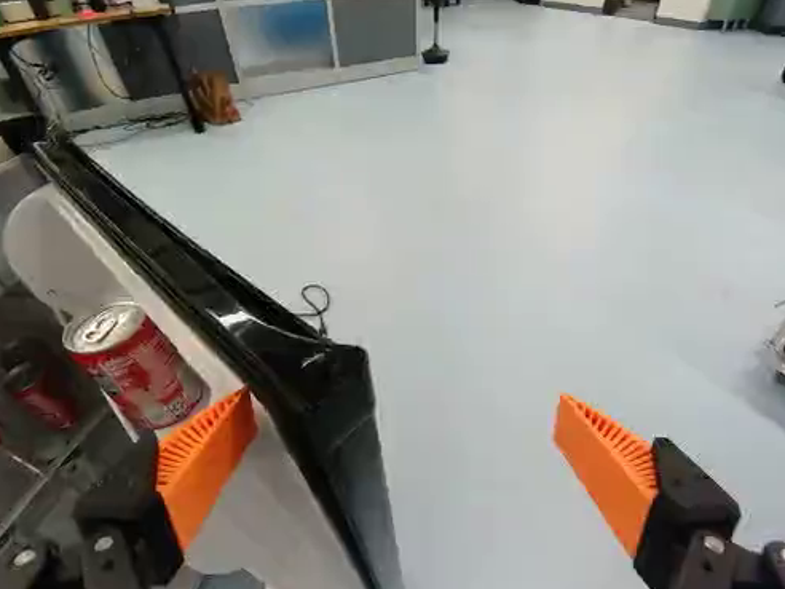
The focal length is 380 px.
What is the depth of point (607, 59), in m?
4.037
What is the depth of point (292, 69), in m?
3.271
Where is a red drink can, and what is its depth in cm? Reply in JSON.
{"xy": [31, 380], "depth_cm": 52.9}
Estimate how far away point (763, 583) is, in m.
0.097
